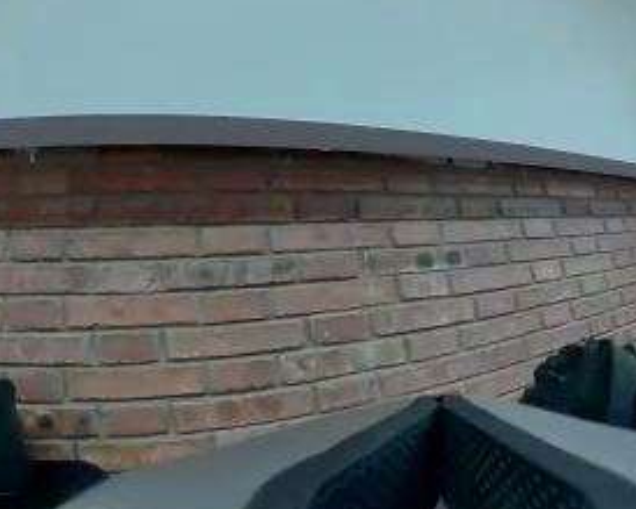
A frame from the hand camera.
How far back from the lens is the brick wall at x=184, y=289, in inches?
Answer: 24.1
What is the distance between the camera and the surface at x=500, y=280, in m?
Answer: 0.715
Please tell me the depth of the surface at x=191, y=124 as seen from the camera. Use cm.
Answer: 55.6
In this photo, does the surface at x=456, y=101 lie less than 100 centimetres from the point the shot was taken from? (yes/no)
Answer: Yes
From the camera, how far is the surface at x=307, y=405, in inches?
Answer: 23.9
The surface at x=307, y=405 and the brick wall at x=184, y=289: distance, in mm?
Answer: 285
